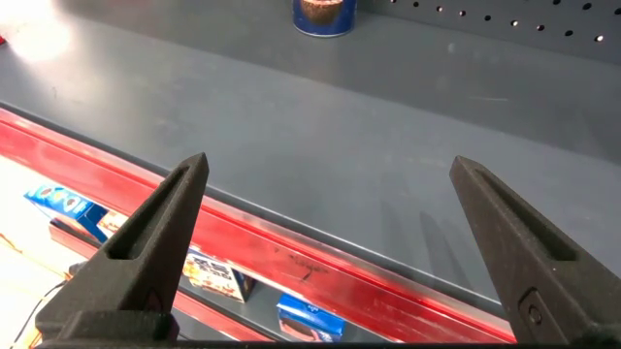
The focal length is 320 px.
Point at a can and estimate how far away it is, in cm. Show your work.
Pixel: (324, 17)
Edge pixels: (293, 18), (354, 18)
Span in pixels = 354 - 293 = 61 px
Physical span ~ 6.3 cm
Distance = focal length * physical span / span in pixels = 320 * 6.3 / 61 = 33.0 cm
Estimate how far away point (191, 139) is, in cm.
22.5
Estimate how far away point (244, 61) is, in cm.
29.1
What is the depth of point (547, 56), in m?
0.31
